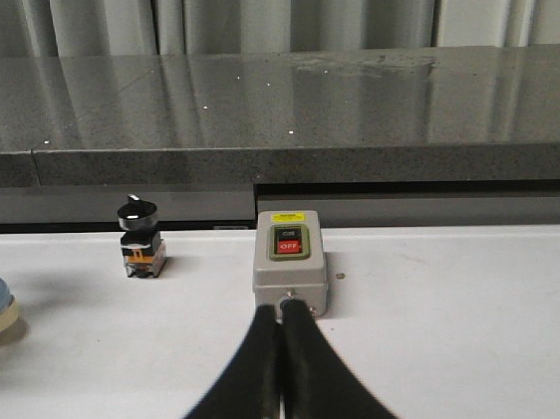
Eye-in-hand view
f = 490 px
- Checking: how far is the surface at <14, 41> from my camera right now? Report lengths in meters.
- Around 1.078m.
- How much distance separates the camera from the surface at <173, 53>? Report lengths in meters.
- Around 1.042m.
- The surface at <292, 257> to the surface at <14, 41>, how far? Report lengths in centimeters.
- Around 99.7cm.
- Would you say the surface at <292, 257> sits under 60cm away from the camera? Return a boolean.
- True
